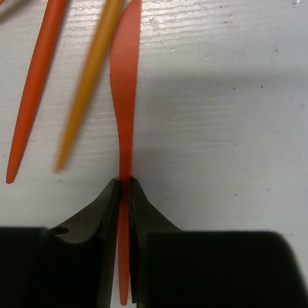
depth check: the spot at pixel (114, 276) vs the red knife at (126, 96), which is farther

spot at pixel (114, 276)

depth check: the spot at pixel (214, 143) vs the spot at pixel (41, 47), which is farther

spot at pixel (214, 143)

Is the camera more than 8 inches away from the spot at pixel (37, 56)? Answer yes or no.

No.

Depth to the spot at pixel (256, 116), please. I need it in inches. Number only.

5.3

